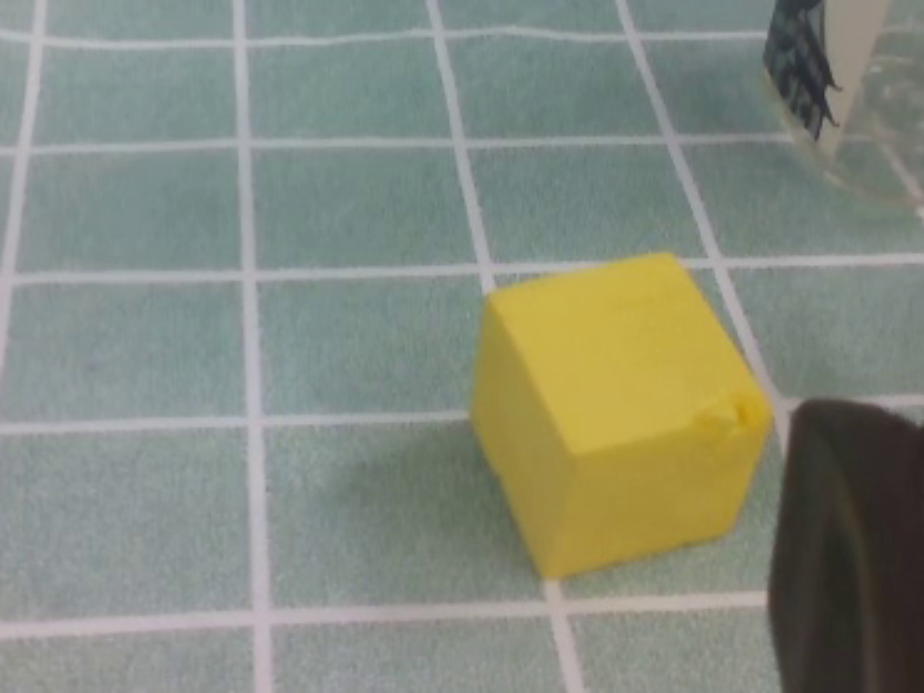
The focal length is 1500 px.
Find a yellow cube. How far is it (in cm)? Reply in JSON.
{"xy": [614, 411], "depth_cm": 22.7}
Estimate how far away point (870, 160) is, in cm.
32.8
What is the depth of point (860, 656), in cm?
7.4
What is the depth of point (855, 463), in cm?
9.8
